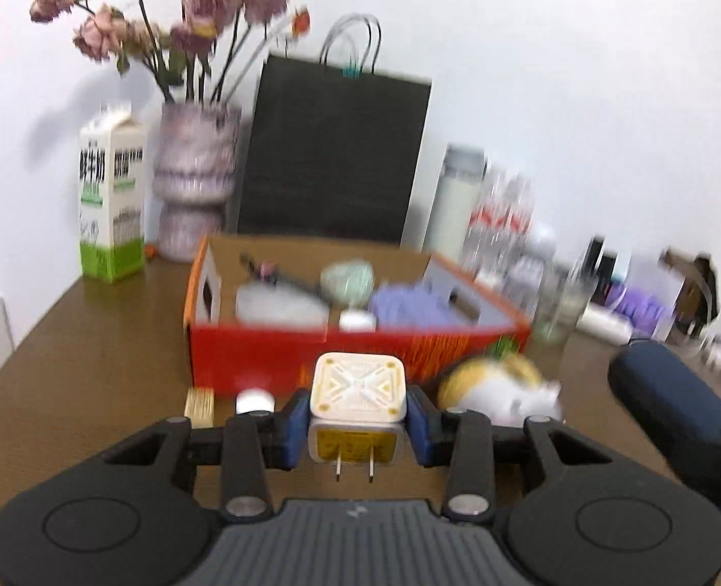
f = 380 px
Tell me the distance from the camera to the spot at pixel (163,227). In millimeters, please. Leave out the unit.
Answer:
517
distance from camera to the milk carton near (111,205) in millimeters? Leave out the unit.
Answer:
386
Which is the far one, the red cardboard box near (261,353) or the purple cloth near (409,304)?
Answer:
purple cloth
